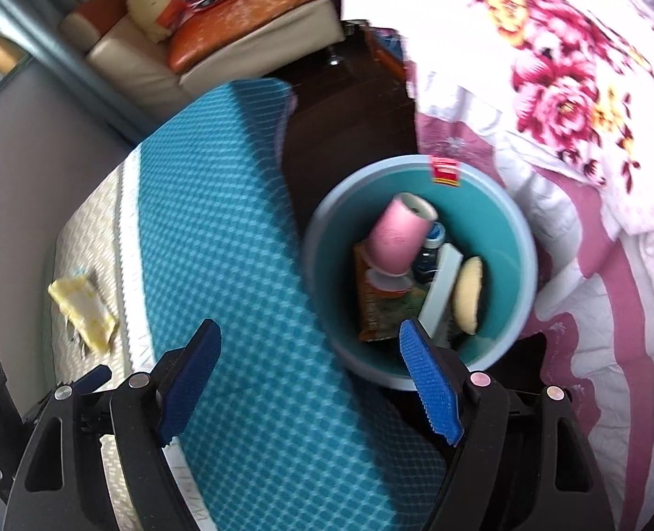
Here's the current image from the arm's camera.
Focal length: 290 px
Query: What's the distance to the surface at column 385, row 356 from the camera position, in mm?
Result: 332 millimeters
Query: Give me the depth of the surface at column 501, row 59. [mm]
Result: 218 millimeters
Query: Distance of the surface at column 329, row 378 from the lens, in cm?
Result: 20.0 centimeters
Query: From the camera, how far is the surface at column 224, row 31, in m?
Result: 0.702 meters
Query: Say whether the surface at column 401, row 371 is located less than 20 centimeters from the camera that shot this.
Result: no
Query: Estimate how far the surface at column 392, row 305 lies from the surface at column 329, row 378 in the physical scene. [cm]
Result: 17.9 centimeters
